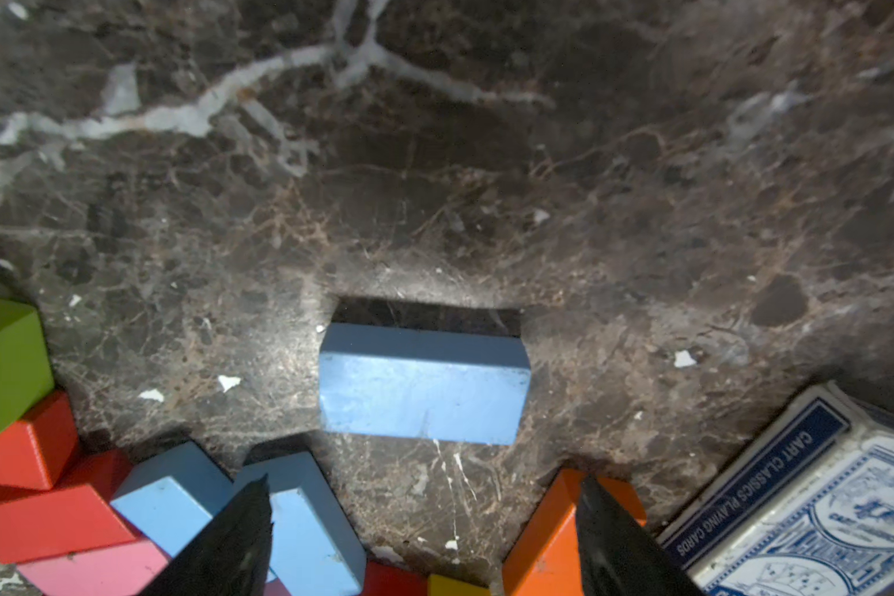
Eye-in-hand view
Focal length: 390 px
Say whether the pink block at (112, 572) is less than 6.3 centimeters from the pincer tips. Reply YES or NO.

NO.

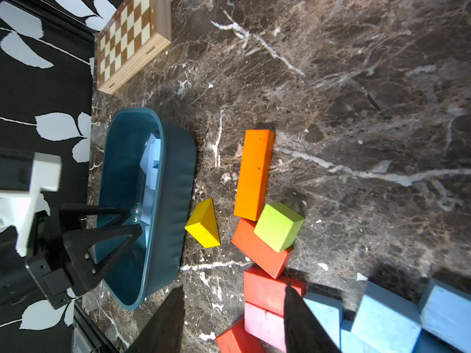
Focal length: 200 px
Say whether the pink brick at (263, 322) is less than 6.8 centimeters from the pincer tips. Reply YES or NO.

NO.

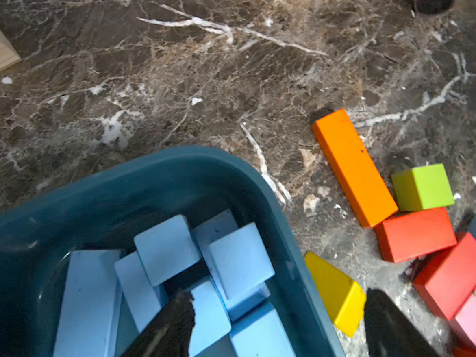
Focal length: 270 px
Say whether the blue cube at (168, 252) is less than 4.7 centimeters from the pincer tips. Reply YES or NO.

NO.

